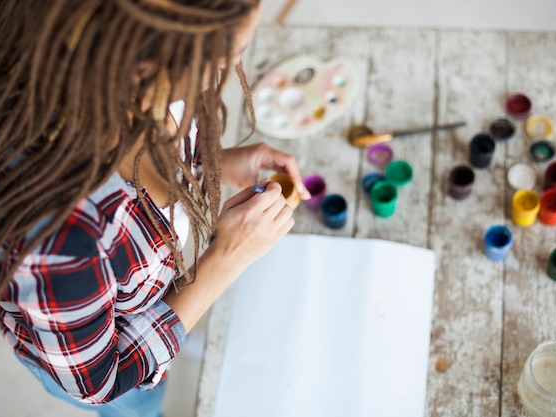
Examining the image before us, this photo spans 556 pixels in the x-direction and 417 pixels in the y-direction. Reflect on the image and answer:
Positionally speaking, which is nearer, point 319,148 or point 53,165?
point 53,165

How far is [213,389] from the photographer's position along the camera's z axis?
122 cm

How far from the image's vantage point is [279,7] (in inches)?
79.4

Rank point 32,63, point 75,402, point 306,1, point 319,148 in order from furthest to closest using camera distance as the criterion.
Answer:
point 306,1
point 319,148
point 75,402
point 32,63

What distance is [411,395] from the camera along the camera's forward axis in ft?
3.82

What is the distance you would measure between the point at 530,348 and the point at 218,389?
1.82 feet

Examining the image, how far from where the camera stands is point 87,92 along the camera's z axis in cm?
70

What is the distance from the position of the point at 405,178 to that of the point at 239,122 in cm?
39

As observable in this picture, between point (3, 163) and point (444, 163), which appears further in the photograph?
point (444, 163)

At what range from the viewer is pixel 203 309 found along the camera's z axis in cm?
104

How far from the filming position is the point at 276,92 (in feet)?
5.01

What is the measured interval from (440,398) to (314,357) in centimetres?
23

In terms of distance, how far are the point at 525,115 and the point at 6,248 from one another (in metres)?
1.08

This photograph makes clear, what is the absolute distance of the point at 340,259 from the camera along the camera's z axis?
1318mm

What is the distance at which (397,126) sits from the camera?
1.46 metres

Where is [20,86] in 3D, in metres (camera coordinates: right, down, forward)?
(-0.29, -0.14, 0.75)

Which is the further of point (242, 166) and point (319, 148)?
point (319, 148)

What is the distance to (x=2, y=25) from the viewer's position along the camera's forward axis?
31.6 inches

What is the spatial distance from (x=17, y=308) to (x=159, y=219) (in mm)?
235

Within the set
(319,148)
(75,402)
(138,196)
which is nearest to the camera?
(138,196)

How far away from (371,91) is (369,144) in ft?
0.48

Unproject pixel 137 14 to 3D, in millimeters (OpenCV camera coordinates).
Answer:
(-135, -186, 649)

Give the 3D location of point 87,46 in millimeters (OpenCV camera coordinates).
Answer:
(-189, -161, 672)
